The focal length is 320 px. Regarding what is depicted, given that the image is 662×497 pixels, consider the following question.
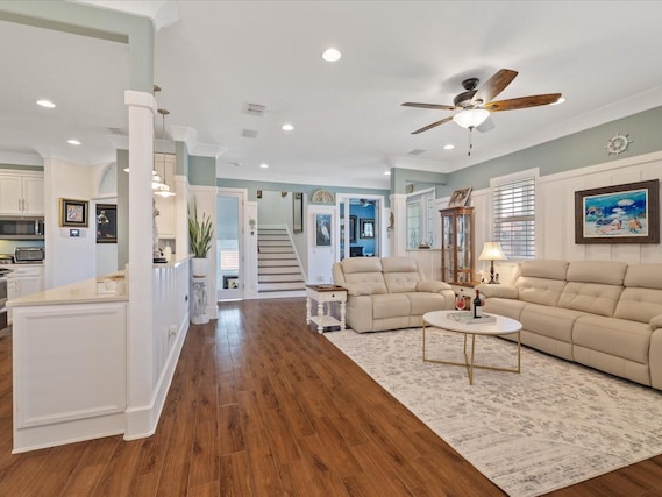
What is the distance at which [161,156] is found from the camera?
4755 mm

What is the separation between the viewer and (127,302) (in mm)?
2102

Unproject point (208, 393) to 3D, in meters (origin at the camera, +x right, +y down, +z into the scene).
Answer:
(-1.03, 1.22, 2.67)

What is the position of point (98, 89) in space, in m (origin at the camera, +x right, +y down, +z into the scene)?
(-2.46, -1.68, 3.35)

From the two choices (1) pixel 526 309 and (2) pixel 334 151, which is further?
(2) pixel 334 151

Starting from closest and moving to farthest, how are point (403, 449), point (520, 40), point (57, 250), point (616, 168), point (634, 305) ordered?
point (403, 449) < point (520, 40) < point (634, 305) < point (616, 168) < point (57, 250)

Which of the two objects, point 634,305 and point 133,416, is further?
point 634,305

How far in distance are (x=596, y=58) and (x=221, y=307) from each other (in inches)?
255

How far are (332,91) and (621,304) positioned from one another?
149 inches

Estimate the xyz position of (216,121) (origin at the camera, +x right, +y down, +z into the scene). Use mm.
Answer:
(-1537, -1710, 4280)

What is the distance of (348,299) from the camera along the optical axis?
4713 mm

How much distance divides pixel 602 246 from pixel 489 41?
10.1 ft

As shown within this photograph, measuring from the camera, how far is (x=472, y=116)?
3070 millimetres

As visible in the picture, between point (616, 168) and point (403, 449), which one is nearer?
point (403, 449)

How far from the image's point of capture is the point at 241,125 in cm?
442

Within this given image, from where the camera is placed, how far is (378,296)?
4.63 meters

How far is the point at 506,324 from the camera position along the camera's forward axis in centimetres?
309

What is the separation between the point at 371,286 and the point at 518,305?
191cm

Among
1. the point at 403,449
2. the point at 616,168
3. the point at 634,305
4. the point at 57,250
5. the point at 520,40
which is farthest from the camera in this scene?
the point at 57,250

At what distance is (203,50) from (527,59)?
113 inches

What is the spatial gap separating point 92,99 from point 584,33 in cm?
481

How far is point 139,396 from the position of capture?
2.10 metres

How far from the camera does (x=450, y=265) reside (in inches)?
235
